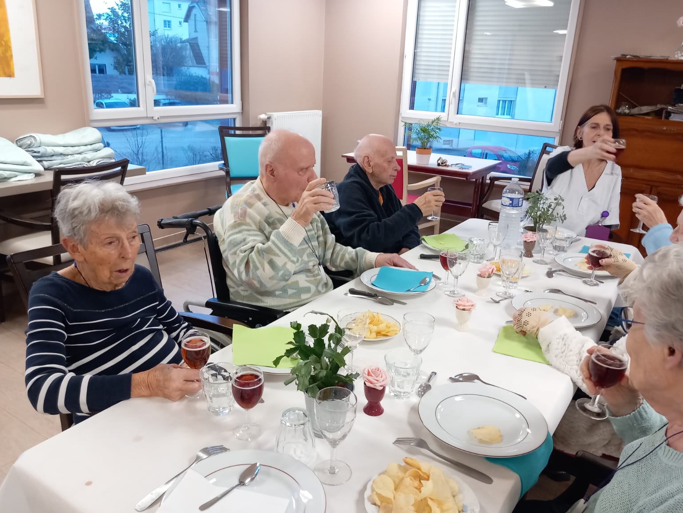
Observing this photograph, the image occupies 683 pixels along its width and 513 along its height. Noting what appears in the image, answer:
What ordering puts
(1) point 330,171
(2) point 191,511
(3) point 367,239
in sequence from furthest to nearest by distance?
(1) point 330,171 → (3) point 367,239 → (2) point 191,511

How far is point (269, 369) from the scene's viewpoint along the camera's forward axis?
1.30 m

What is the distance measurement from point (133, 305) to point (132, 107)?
3.37 metres

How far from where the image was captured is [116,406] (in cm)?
116

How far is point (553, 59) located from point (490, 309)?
417 cm

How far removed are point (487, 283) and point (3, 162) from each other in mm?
2821

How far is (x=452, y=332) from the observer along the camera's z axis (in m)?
1.60

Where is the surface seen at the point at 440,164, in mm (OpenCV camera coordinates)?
(887, -829, 4780)

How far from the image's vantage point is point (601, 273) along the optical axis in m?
2.18

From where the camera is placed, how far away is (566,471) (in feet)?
4.50

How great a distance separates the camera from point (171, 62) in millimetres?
4725

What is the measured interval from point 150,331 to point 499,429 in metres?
1.03

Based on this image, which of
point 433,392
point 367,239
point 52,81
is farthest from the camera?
point 52,81

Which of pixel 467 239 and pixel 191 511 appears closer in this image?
pixel 191 511

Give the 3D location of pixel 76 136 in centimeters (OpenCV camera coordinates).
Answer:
(-184, -83, 368)

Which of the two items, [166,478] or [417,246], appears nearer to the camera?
[166,478]

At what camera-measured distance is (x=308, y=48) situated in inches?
230

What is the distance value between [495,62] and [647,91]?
1432 millimetres

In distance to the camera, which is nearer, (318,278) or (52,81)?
(318,278)

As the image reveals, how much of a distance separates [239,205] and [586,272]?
1.40 metres

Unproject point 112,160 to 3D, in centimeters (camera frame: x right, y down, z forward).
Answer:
(-157, -66, 364)

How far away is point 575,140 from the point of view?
125 inches

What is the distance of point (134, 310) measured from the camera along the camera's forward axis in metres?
1.54
